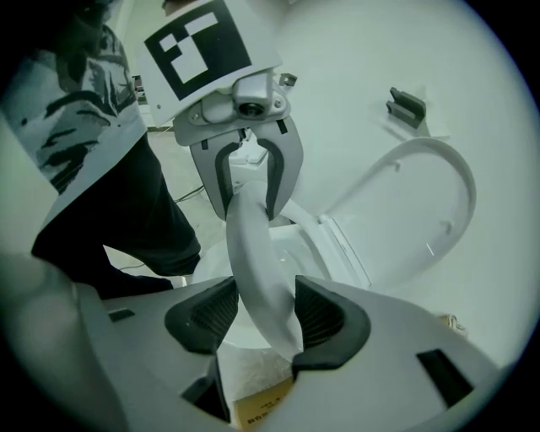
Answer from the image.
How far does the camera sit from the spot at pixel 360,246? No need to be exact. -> roughly 414 mm
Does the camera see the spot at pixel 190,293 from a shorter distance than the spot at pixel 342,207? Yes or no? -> yes
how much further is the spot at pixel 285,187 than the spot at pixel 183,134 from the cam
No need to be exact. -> roughly 46 mm
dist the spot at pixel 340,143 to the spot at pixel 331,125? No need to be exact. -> roughly 150 mm
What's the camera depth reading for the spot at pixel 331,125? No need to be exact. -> roughly 669 mm
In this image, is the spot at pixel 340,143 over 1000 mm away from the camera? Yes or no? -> no
